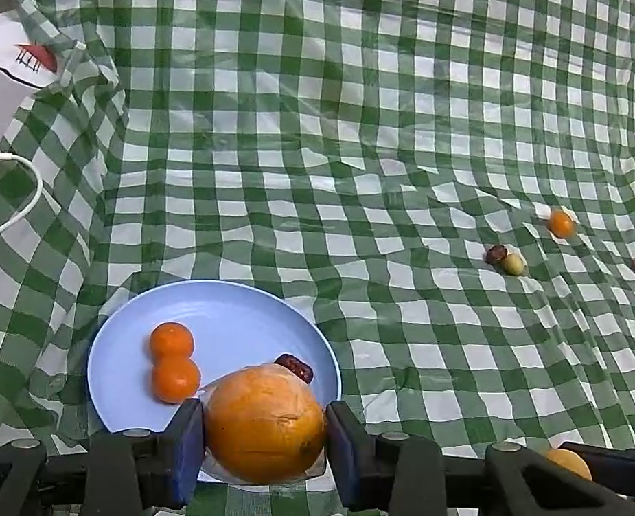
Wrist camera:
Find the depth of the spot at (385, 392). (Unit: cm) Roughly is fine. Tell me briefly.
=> Somewhere near 44 cm.
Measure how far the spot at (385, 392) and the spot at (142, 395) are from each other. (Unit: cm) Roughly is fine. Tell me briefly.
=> Around 21 cm.
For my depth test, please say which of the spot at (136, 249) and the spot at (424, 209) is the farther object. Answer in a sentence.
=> My answer is the spot at (424, 209).
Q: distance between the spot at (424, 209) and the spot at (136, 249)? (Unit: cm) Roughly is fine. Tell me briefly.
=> Around 38 cm, point to point.
